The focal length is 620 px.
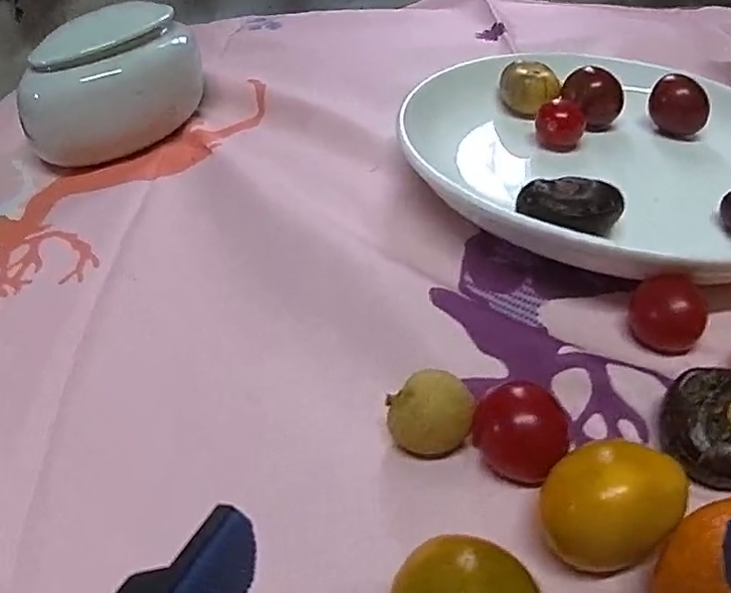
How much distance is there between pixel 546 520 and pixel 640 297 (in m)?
0.11

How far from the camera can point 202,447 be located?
0.20m

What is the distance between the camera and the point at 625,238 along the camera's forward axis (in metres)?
0.27

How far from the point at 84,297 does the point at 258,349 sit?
99 millimetres

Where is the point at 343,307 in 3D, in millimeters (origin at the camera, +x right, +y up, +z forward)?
(-9, -4, 248)

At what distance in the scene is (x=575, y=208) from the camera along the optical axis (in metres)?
0.25

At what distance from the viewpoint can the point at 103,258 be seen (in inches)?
11.50

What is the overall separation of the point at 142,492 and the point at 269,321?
0.09m

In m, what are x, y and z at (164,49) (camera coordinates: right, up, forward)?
(-0.139, 0.162, 0.373)

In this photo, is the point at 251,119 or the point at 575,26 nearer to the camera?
the point at 251,119

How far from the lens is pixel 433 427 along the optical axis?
0.613 feet

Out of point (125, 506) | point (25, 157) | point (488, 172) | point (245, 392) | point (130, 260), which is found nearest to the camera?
point (125, 506)

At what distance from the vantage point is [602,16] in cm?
54.4

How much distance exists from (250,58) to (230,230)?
0.25m

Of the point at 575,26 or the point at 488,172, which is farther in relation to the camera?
the point at 575,26

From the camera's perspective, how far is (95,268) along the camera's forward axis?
28.6 centimetres

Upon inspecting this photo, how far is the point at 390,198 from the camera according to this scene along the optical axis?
1.042ft

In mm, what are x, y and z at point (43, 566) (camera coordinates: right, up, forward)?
(-111, -84, 170)

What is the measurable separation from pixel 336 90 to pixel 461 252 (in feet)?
0.64

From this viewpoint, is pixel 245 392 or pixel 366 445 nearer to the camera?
pixel 366 445

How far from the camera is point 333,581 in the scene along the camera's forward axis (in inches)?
6.55

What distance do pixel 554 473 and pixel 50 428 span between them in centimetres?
18.3

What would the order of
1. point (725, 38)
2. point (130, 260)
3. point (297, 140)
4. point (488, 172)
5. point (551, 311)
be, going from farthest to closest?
point (725, 38) → point (297, 140) → point (488, 172) → point (130, 260) → point (551, 311)
